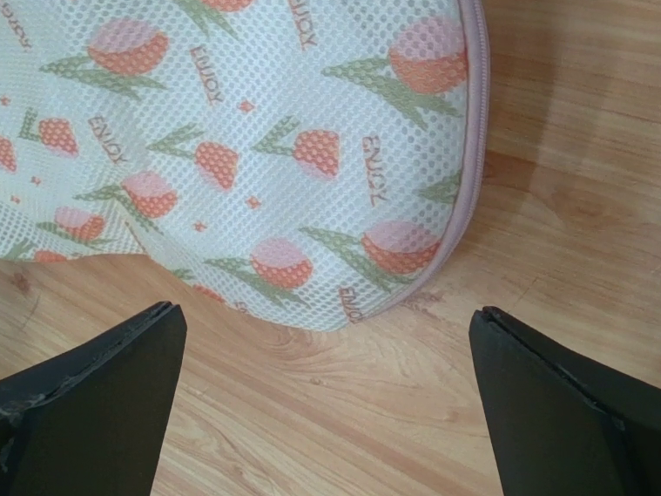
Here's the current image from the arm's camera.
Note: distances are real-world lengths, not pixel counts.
line length point (x=493, y=50) to point (x=18, y=450) - 21 cm
depth to point (x=469, y=281) - 23 cm
depth reading for point (x=493, y=50) - 22 cm
estimated 3D distance, point (x=131, y=291) to point (x=144, y=263) - 2 cm
foreground pick, point (x=18, y=450) vs point (x=144, y=263) - Point (x=18, y=450)
measured depth of point (x=101, y=229) - 27 cm
